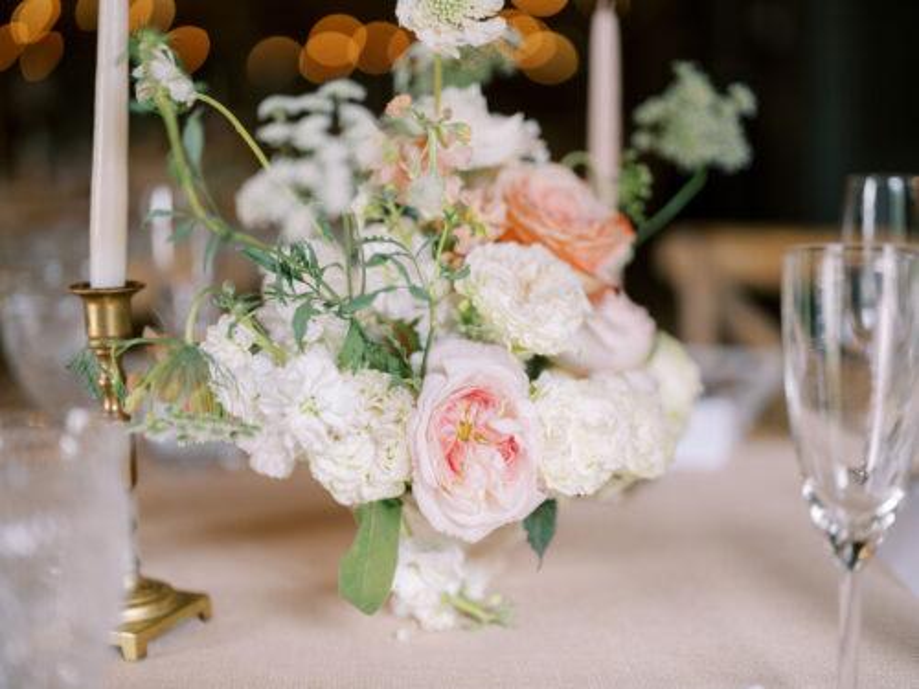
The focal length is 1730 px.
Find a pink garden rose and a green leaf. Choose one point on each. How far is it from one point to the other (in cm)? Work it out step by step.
Pink garden rose: pixel (475, 441), depth ≈ 75.0 cm
Green leaf: pixel (372, 555), depth ≈ 76.5 cm
Gap across the image ≈ 6.9 cm
Depth gap = 76.5 − 75.0 = 1.5 cm
Distance = √(gap across the image² + depth gap²) = √(6.9² + 1.5²) = 7.1 cm
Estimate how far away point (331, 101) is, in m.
0.871
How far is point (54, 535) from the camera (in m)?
0.635
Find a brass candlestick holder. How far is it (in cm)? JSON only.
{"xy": [140, 590], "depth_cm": 81.1}
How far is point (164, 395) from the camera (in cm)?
74.2
